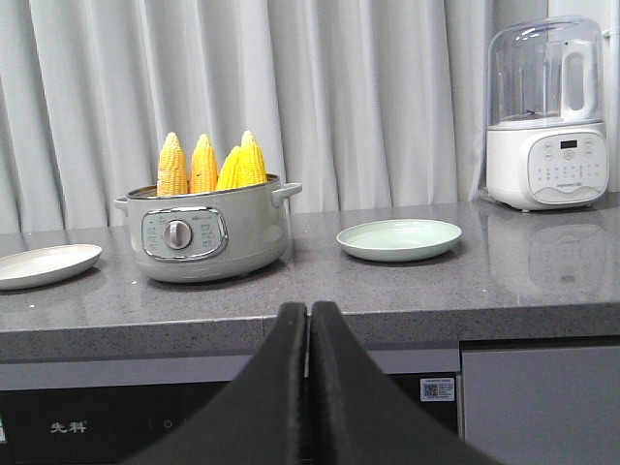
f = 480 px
Q: which is nearer, the spot at (382, 214) or the spot at (388, 373)
(a) the spot at (382, 214) (b) the spot at (388, 373)
A: b
Q: which is nearer, the spot at (175, 93) or the spot at (276, 228)
(a) the spot at (276, 228) (b) the spot at (175, 93)
A: a
Q: What's the range from the camera to the spot at (123, 33)?
(a) 68.7 centimetres (b) 115.3 centimetres
A: b
Q: Distance between the spot at (123, 33) and the spot at (175, 93) please
(a) 11.1 centimetres (b) 18.4 centimetres (c) 6.6 centimetres
A: b
Q: From where this photo was taken, how far away is the spot at (476, 159)?
(a) 214.3 centimetres (b) 30.8 centimetres (c) 58.8 centimetres (d) 112.3 centimetres
A: d
Q: what is distance of the spot at (431, 179) to the camera
(a) 36.7 centimetres (b) 64.8 centimetres (c) 20.8 centimetres (d) 114.2 centimetres
A: d
Q: If I drew a straight line from the spot at (276, 228) to the spot at (431, 179), how long would it be?
(a) 35.3 centimetres (b) 84.5 centimetres (c) 54.6 centimetres (d) 22.8 centimetres
A: c
